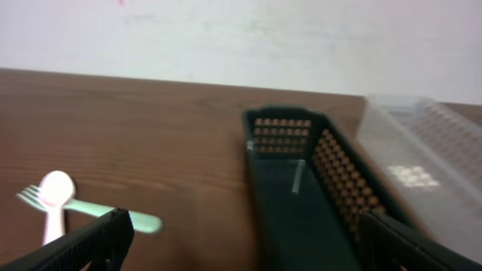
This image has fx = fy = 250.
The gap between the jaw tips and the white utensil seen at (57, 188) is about 291 mm.
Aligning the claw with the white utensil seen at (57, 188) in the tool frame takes 218 mm left and 109 mm down.
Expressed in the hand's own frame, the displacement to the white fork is 106 mm left, 132 mm down and 128 mm forward.
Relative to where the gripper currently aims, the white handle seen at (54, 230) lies 193 mm left and 125 mm down.
